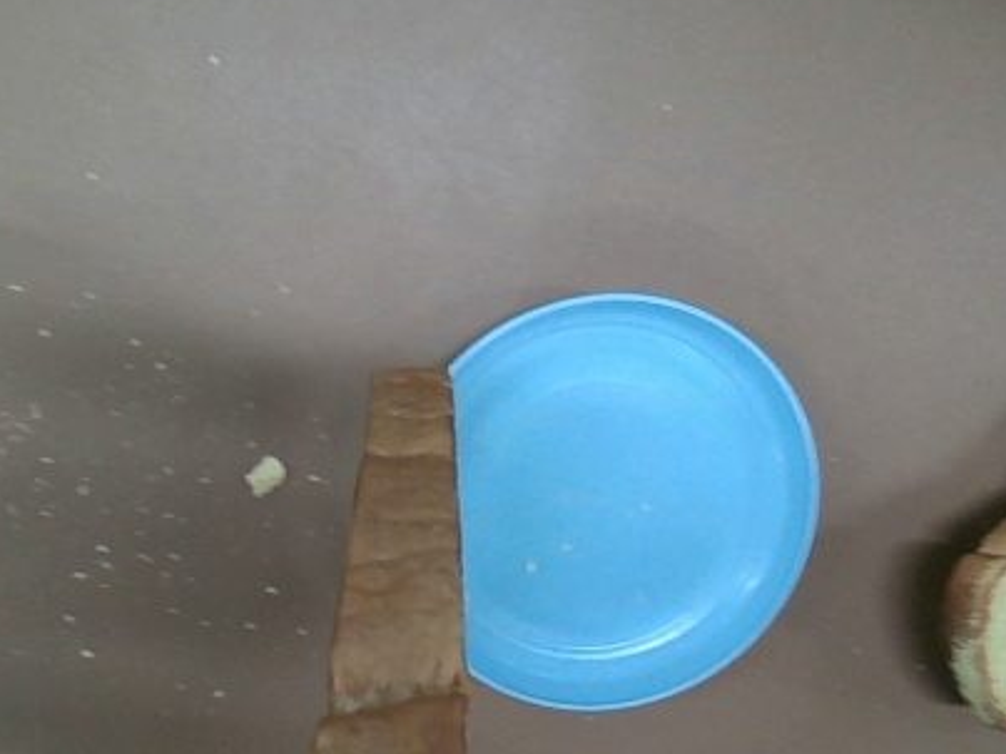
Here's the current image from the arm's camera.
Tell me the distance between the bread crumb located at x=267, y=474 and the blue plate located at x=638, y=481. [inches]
approx. 6.8 inches
